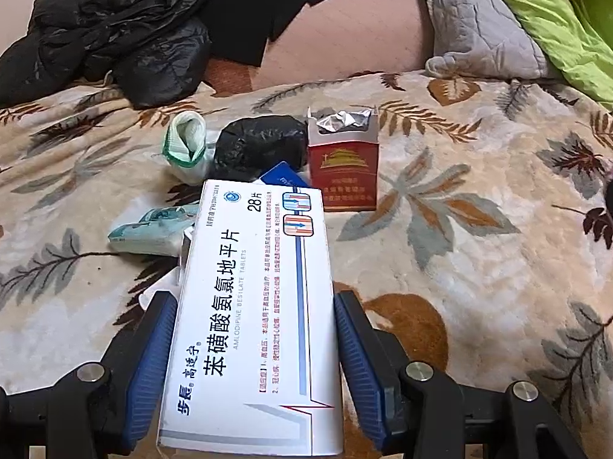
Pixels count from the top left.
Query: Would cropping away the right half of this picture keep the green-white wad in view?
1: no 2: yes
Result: 2
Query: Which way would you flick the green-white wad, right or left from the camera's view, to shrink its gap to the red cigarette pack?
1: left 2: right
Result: 2
